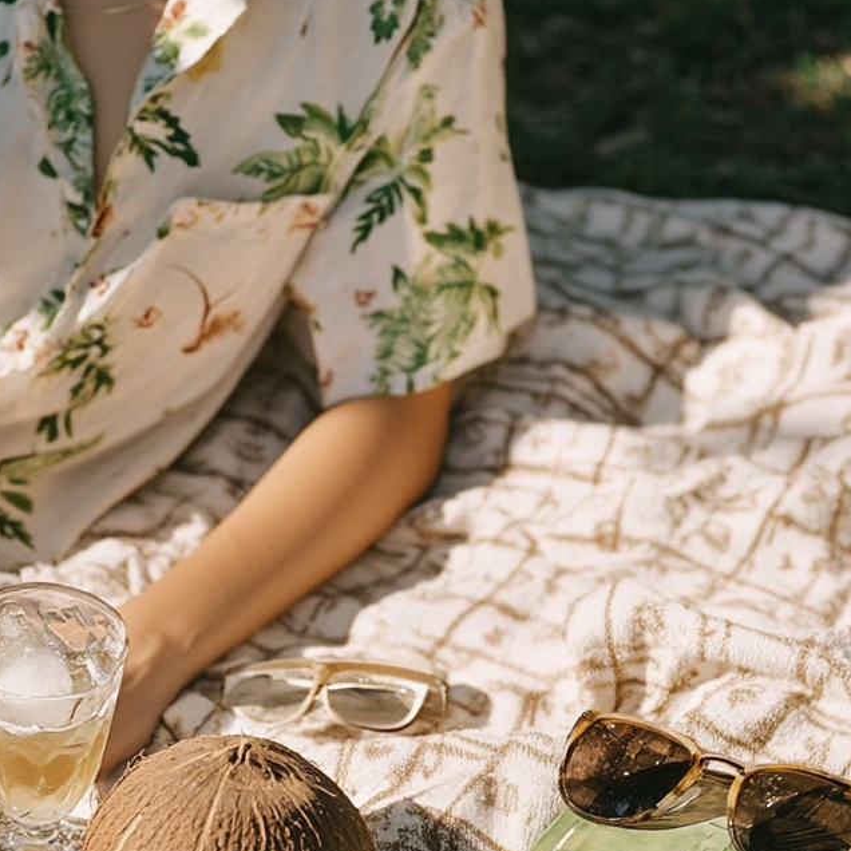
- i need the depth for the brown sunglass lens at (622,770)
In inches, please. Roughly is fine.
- 43 inches
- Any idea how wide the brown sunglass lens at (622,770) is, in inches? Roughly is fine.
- 2 inches
